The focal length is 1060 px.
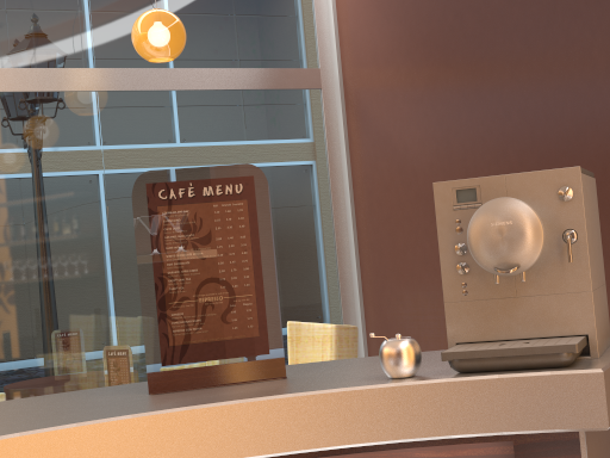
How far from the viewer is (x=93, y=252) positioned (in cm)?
666

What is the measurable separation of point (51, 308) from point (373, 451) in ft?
16.4

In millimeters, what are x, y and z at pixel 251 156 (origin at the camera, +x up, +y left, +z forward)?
(482, 351, 7112)

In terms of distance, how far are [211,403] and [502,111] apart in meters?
4.06

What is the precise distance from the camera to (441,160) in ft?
20.3

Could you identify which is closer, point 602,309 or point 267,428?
point 267,428

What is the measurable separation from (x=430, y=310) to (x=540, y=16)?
2.07 meters

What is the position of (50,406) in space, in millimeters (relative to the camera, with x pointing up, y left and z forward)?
(-320, 458, 1955)

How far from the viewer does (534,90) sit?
5210 millimetres

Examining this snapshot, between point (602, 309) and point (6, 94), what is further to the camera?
point (6, 94)

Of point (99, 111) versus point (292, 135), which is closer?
point (99, 111)

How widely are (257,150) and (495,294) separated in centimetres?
532

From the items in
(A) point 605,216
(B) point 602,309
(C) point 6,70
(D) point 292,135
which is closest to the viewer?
(B) point 602,309

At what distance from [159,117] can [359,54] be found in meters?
1.39

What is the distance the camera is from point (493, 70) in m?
5.57

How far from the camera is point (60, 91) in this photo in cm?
664

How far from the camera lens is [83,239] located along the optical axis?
6.64 meters

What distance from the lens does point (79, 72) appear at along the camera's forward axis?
6.69 meters

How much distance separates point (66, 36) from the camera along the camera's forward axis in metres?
6.68

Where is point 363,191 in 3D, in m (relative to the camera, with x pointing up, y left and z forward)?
(0.25, -0.40, 7.14)

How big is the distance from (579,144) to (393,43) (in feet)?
6.74

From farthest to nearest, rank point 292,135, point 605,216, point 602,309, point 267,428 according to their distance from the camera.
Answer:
point 292,135
point 605,216
point 602,309
point 267,428

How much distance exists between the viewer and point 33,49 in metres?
6.60
